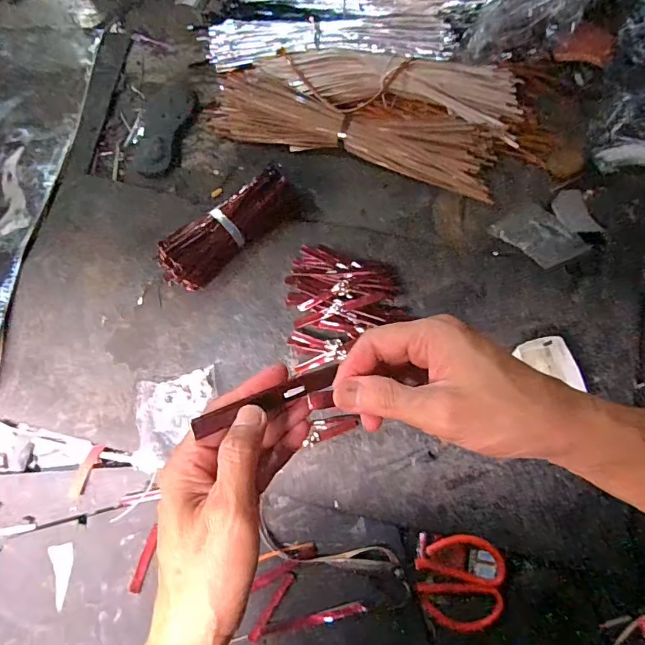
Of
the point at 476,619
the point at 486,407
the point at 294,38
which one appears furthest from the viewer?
the point at 294,38

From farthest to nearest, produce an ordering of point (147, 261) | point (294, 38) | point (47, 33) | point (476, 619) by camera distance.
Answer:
point (47, 33), point (294, 38), point (147, 261), point (476, 619)

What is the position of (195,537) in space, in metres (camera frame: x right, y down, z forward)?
(-0.064, 0.109, 0.231)

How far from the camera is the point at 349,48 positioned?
0.83m

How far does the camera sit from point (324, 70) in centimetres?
83.2

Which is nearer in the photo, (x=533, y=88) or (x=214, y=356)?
(x=214, y=356)

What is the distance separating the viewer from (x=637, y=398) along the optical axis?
62.4cm

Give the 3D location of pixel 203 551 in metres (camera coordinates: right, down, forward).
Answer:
(-0.060, 0.116, 0.229)

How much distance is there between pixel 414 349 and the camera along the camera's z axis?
0.27 metres

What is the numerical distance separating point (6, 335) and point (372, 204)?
0.63 metres

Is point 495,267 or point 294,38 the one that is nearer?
point 495,267

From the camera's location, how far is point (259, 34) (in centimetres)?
92.6

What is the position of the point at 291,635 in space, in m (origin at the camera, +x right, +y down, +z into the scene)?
(-0.039, 0.394, 0.572)

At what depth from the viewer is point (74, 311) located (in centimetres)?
75.0

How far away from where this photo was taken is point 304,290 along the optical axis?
2.331ft

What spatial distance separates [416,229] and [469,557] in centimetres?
49.6

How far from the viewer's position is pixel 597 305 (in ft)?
2.18

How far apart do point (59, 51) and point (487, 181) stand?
942mm

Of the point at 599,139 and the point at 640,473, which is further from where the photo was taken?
the point at 599,139

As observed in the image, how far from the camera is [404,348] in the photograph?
0.27 metres

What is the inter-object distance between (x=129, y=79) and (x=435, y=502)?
1.00 m

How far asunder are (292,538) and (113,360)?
38.3 cm

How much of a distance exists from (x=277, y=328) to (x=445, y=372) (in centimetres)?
47.7
